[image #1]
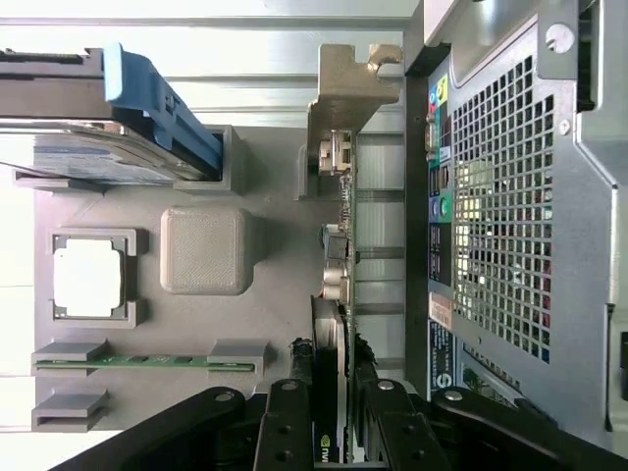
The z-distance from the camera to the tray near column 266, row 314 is 10.5 in.
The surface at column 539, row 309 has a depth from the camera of 5.3 in.
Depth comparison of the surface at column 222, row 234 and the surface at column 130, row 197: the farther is the surface at column 130, row 197.
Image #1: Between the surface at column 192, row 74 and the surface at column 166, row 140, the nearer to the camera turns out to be the surface at column 166, row 140.
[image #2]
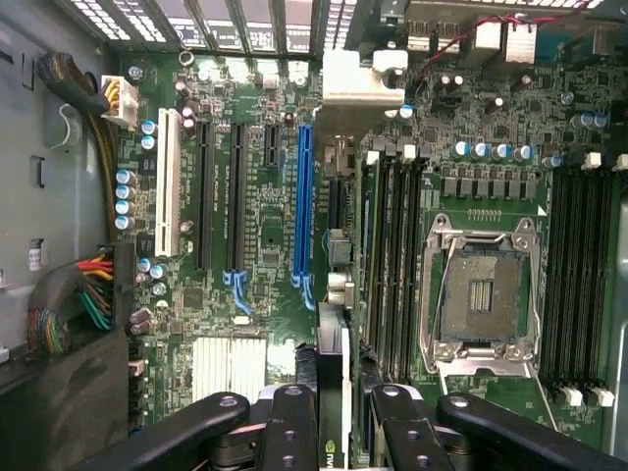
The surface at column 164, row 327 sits 9.5 in from the camera.
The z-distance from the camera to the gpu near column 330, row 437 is 5.0 in.
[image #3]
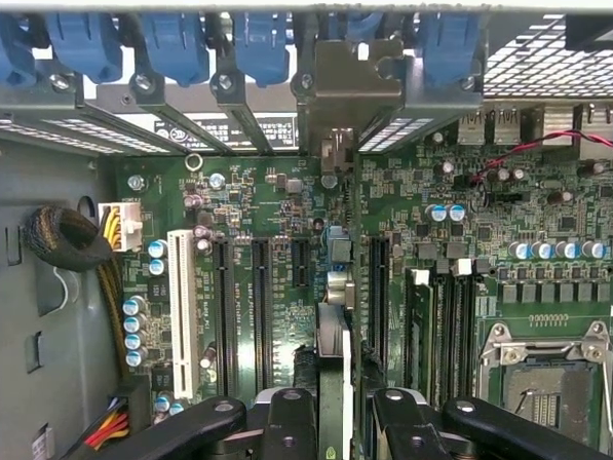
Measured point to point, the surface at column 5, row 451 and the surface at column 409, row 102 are 6.9 in apart.
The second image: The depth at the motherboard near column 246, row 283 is 9.5 in.
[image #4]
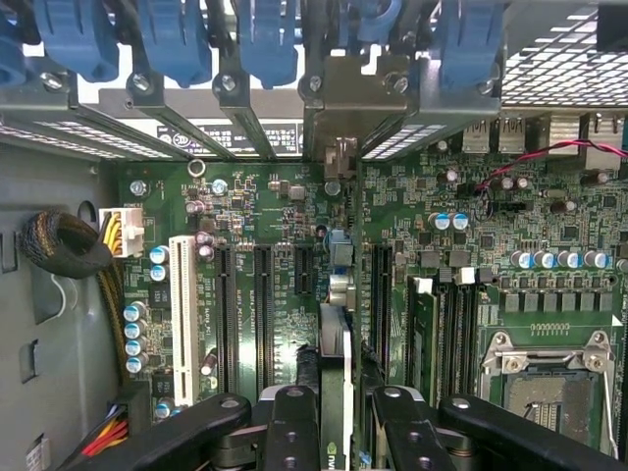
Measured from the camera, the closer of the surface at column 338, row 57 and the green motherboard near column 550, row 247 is the surface at column 338, row 57.
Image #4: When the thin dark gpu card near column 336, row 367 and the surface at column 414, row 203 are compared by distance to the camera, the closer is the thin dark gpu card near column 336, row 367.
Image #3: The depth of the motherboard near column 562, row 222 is 8.4 in.
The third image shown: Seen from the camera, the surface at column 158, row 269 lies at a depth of 8.1 in.
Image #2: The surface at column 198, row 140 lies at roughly 9.0 in from the camera.
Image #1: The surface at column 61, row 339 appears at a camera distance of 10.2 in.
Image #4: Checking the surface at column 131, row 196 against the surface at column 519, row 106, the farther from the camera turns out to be the surface at column 131, row 196.
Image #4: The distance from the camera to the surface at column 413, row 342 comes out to 8.1 in.
